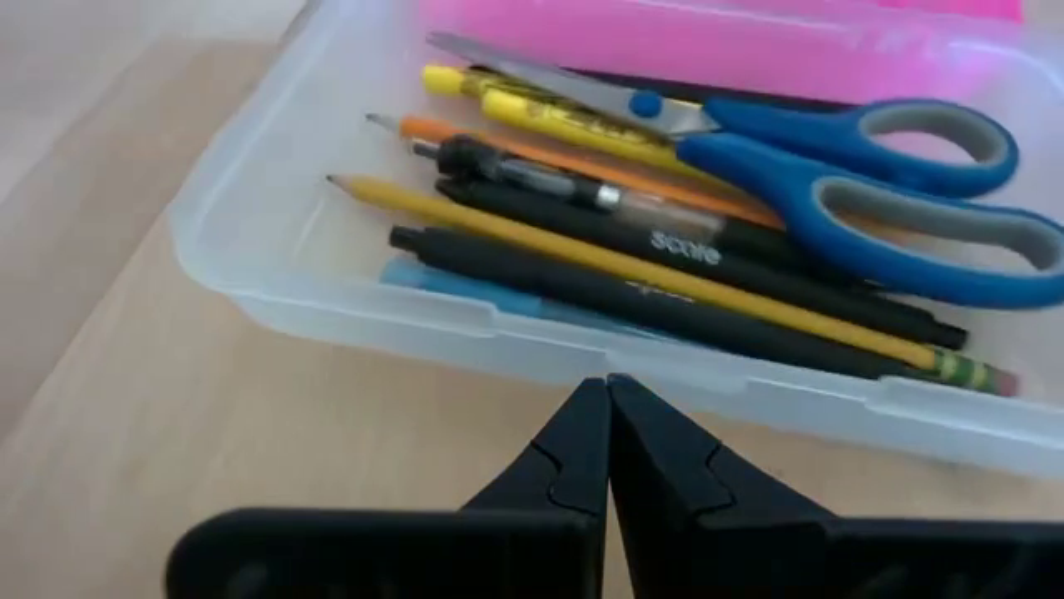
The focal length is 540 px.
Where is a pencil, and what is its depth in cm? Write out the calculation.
Position in the image: (943, 363)
Opposite edges: (332, 175), (1014, 387)
Span in the image = √((1014 − 332)² + (387 − 175)²) = 714 px
Physical span ≈ 18.8 cm
Depth = focal length × physical span / span in the image = 540 × 18.8 / 714 = 14.2 cm
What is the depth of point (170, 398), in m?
0.14
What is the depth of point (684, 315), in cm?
13.3
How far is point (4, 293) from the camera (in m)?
0.16
